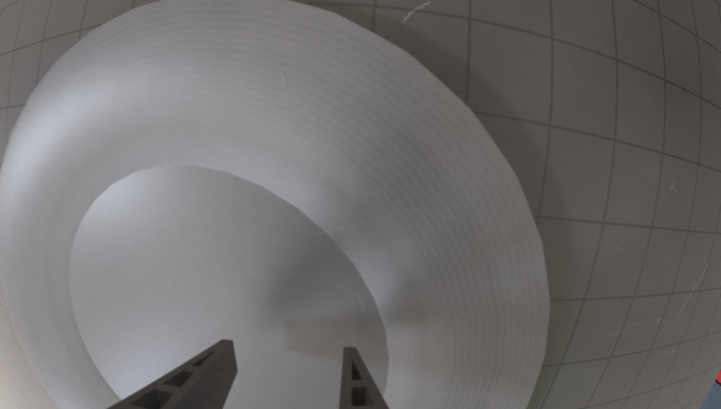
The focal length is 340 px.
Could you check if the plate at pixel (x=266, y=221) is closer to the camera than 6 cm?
Nope.
